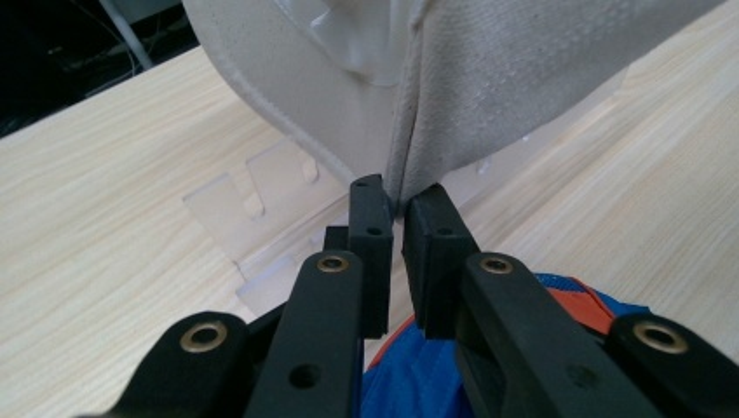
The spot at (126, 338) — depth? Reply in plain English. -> The camera is 21.8 cm from the spot at (126, 338).
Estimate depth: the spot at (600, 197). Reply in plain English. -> Somewhere near 23.6 cm.
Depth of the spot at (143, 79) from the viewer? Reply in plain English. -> Maybe 38.8 cm.
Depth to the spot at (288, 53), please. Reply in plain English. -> 16.8 cm from the camera.
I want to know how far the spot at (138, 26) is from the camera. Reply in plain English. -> Estimated at 146.1 cm.
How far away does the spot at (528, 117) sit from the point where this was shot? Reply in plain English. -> Its depth is about 9.9 cm.
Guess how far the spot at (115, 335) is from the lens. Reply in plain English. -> 22.0 cm or so.
